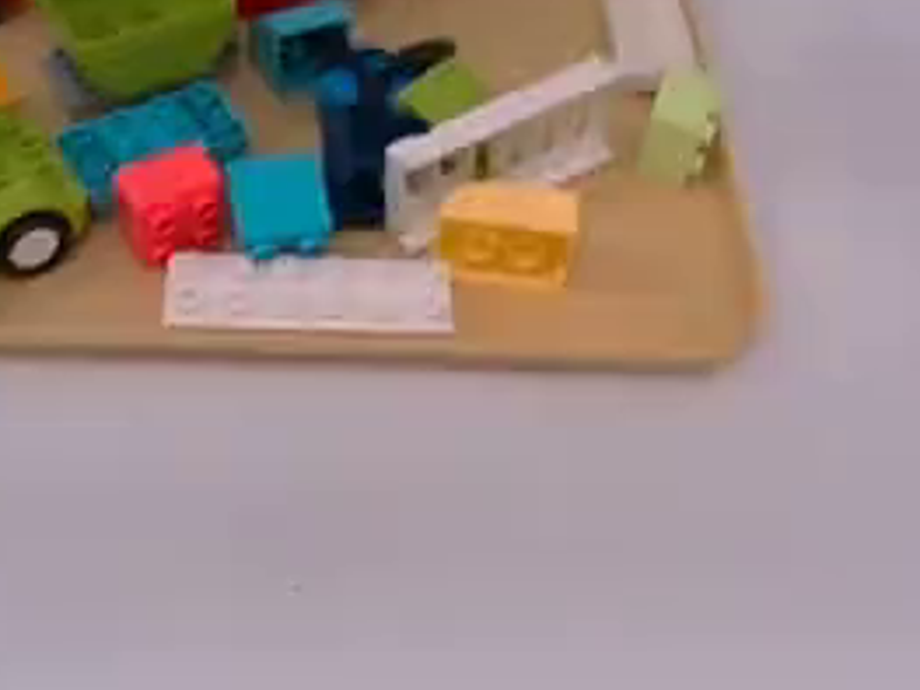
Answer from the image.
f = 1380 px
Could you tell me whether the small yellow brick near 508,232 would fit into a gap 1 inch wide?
no

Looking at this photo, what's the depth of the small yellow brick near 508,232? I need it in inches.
18.5

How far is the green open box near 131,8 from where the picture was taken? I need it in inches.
20.8

